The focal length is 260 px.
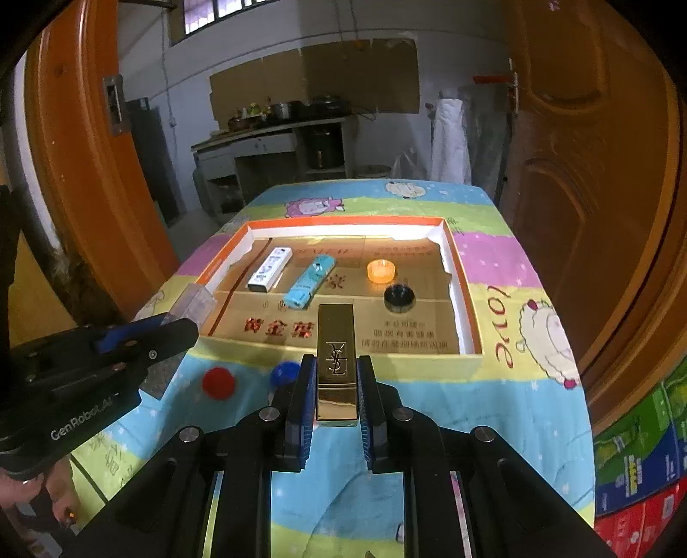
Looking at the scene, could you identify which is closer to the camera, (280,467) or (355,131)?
(280,467)

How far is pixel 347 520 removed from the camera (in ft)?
0.407

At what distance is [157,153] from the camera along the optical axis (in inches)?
80.96

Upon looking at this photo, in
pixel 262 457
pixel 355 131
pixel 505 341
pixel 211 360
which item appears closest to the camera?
pixel 262 457

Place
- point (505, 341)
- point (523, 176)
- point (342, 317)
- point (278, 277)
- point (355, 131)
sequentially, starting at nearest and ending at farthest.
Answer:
point (342, 317), point (505, 341), point (278, 277), point (523, 176), point (355, 131)

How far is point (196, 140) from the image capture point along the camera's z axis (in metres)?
2.061

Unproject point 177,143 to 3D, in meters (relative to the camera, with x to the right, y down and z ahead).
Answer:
(-1.705, -1.589, 2.090)

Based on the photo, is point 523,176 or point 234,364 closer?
point 234,364

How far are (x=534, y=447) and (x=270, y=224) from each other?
1.391 ft

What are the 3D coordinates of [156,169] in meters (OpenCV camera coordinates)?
(-1.962, -1.332, 2.119)

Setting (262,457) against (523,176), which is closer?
(262,457)

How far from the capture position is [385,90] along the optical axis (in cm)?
158.0

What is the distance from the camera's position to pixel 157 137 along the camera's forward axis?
197.8cm

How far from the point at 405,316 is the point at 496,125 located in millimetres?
1548

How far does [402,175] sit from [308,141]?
29.55 inches

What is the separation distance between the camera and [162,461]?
0.167ft

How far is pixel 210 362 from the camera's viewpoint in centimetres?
23.4

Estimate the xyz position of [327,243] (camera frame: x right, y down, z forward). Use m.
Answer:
(-0.017, -0.072, 0.373)

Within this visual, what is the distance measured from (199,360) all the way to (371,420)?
0.223m

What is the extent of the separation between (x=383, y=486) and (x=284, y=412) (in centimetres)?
11.7

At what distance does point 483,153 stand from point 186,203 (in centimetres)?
292.9

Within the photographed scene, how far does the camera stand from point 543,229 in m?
0.623

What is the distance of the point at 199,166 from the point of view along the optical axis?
69.78 inches
